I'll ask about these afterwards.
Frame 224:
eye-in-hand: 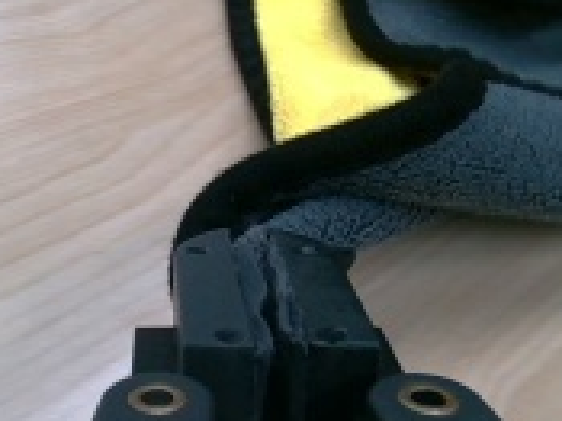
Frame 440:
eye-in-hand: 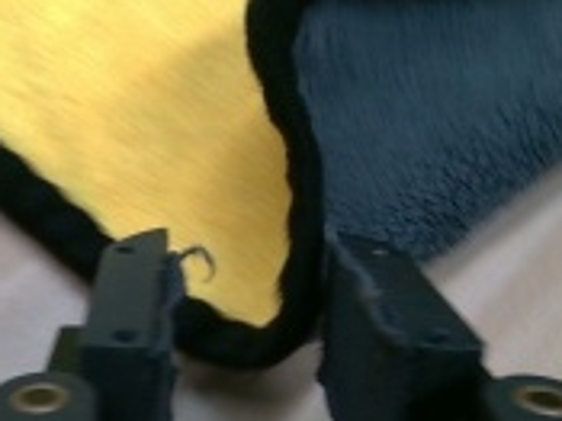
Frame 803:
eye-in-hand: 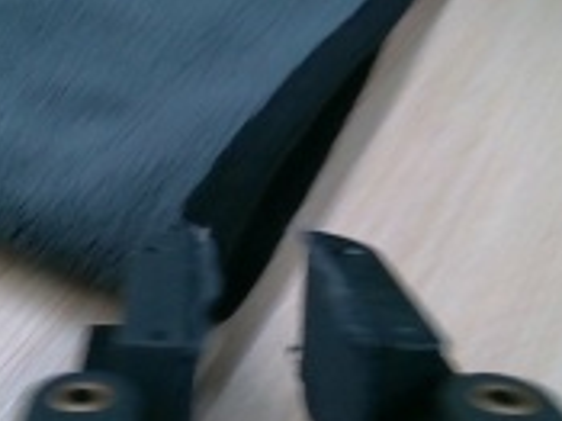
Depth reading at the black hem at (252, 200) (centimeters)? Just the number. 13
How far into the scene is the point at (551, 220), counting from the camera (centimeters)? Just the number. 16
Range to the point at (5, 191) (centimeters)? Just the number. 13
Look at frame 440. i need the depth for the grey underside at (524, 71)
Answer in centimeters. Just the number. 18
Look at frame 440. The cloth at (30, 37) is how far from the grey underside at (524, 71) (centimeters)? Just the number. 11
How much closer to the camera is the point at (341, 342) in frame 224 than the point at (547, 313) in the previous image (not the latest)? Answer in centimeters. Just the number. 6
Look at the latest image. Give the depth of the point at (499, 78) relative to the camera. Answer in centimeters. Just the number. 18
